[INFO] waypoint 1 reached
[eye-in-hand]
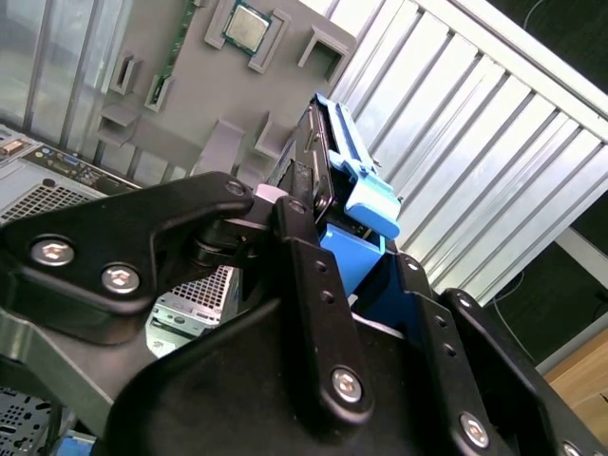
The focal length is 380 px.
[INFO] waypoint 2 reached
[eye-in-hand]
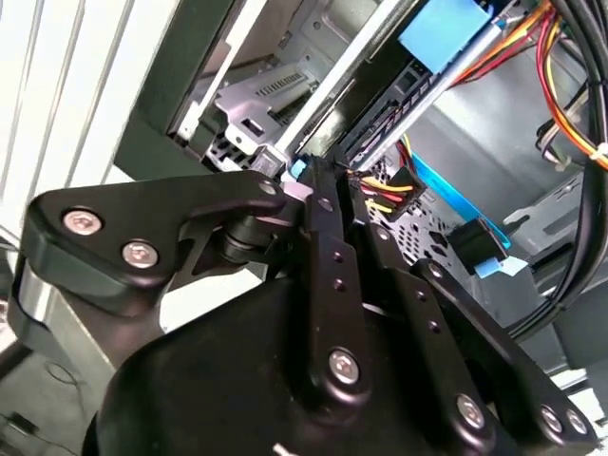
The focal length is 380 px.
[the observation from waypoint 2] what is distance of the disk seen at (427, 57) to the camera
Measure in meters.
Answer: 0.147 meters
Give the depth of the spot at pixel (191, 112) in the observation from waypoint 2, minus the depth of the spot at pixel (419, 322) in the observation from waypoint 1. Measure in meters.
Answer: 0.081 meters
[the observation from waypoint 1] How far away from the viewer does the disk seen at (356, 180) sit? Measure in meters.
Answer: 0.142 meters
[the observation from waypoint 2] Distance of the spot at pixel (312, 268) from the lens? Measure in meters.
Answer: 0.088 meters
